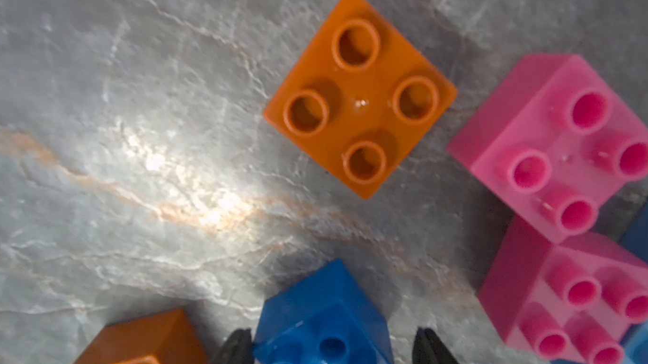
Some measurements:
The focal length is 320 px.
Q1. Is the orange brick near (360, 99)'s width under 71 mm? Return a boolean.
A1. true

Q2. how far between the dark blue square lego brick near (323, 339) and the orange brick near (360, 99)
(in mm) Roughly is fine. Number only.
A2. 60

